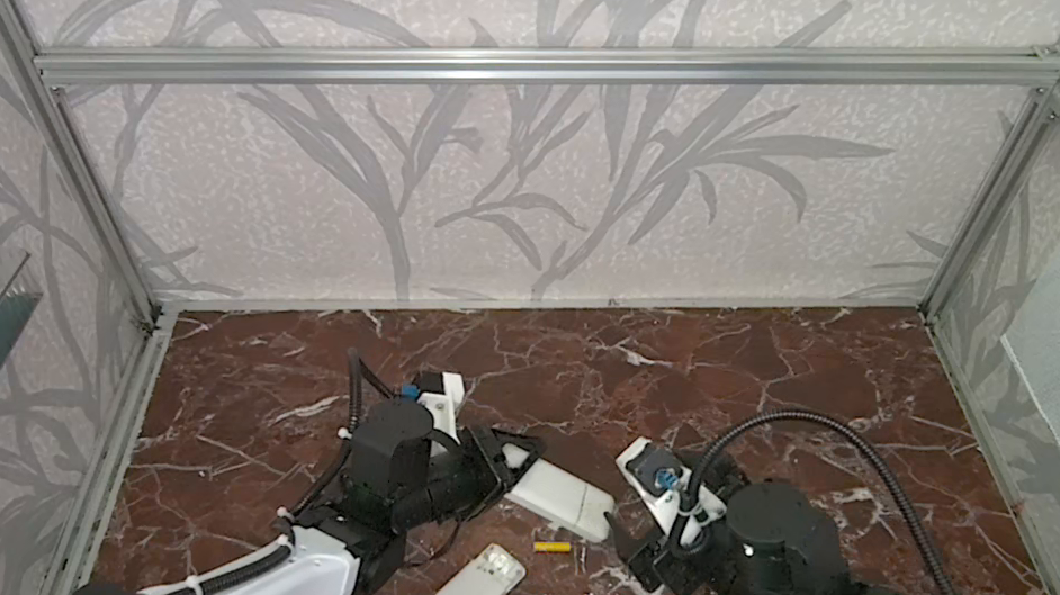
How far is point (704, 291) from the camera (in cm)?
128.1
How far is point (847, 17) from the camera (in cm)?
96.1
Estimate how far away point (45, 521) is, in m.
1.04
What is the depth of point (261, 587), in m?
0.56
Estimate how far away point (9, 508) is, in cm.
96.3
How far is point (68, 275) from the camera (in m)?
1.09
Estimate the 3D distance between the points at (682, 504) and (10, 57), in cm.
88.8
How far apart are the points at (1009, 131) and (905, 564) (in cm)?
56.9
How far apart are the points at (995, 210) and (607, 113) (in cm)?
55.0
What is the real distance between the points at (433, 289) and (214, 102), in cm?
40.6
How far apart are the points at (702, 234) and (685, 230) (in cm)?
3.1
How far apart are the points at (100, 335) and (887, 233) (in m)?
1.14
